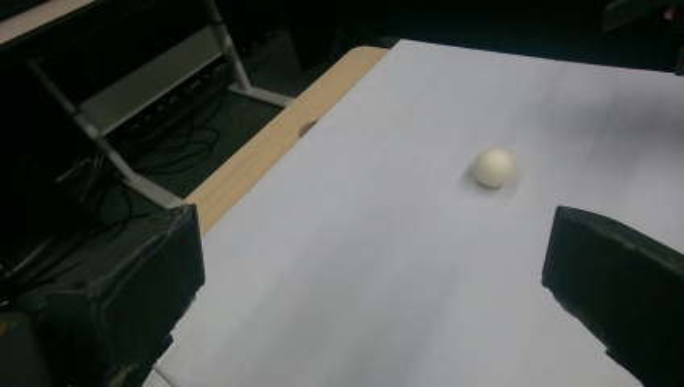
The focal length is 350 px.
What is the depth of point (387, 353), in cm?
28.6
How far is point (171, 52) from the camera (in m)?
1.60
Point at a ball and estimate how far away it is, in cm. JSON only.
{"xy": [492, 168], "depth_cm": 35.2}
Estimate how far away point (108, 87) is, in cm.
144.7
